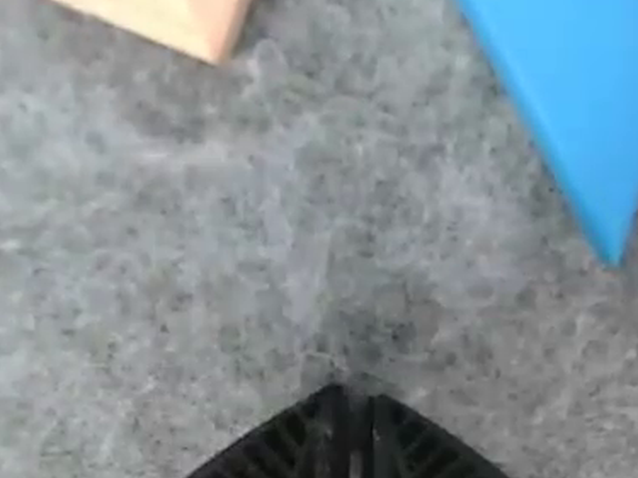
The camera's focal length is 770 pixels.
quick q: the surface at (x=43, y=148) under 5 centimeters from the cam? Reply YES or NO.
NO
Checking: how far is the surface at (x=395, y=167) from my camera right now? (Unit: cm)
10.8 centimeters
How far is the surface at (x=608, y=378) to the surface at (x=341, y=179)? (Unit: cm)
5.1 centimeters
